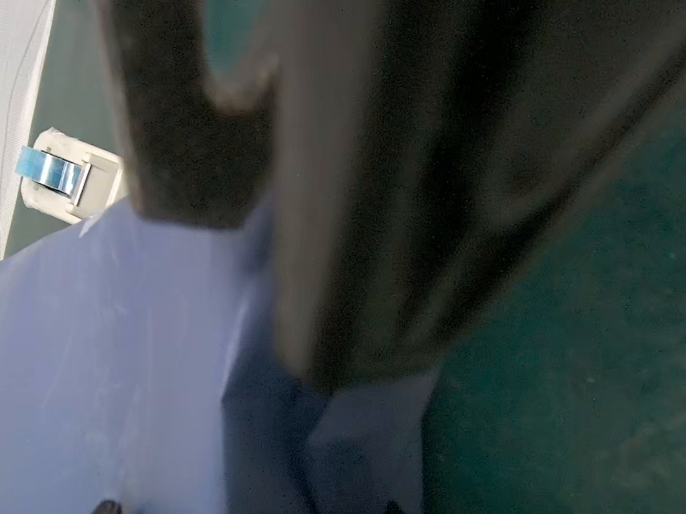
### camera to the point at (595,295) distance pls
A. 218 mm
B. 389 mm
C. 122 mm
C

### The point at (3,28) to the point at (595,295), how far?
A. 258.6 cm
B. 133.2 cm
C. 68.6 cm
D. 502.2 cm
C

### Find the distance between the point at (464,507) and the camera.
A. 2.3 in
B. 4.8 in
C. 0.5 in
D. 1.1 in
B

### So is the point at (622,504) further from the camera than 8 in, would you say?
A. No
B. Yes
A

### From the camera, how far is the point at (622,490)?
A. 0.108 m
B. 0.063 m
A

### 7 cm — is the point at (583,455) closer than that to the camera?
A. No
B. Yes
A

